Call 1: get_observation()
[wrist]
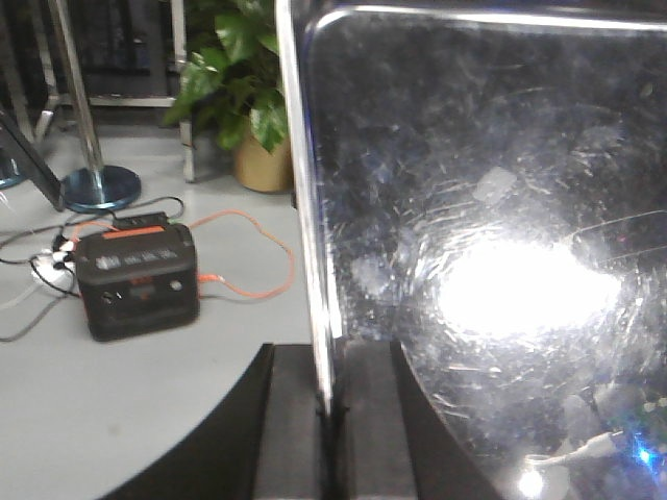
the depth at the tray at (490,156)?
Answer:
6.5 in
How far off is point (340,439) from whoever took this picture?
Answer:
3.5 in
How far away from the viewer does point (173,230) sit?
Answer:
70.7 in
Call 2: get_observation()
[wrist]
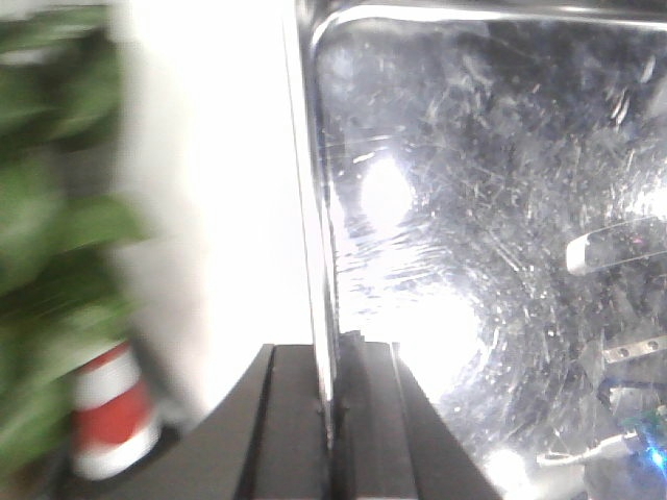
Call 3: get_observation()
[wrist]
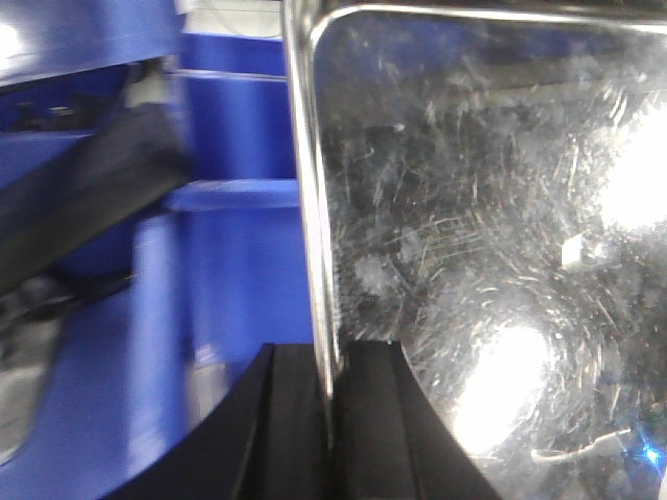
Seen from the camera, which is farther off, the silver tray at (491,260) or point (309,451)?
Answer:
the silver tray at (491,260)
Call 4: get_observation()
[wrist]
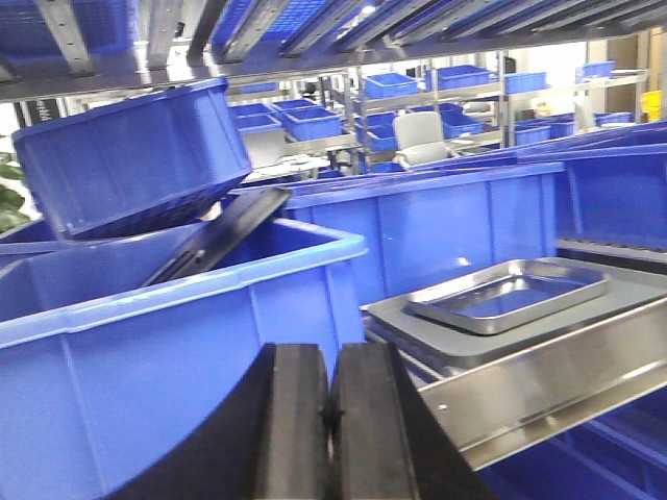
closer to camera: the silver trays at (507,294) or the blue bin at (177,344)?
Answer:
the blue bin
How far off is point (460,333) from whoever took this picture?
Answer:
23.7 in
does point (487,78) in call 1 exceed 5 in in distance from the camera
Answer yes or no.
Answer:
yes
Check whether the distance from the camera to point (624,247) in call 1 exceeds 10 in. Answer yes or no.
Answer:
no
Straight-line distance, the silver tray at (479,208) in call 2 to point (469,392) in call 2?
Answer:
3.1 in
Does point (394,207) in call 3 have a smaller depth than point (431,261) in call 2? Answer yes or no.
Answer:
yes
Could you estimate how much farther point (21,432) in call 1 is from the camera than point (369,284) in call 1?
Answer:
40.3 in
